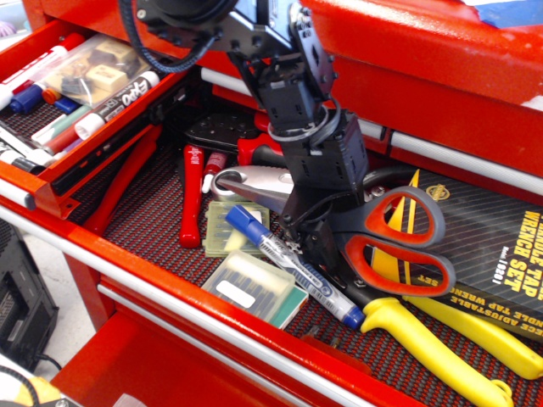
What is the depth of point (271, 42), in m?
0.261
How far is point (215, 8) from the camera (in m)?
0.211
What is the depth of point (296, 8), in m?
0.275
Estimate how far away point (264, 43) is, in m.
0.261
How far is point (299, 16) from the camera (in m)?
0.277
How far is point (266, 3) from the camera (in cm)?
25.0
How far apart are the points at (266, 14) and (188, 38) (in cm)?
4.0
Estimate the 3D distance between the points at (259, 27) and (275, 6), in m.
0.018
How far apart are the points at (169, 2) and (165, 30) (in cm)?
2.9
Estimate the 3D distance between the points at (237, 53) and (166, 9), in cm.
7.7
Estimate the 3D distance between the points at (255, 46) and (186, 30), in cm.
4.0
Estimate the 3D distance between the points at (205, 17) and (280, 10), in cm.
5.8
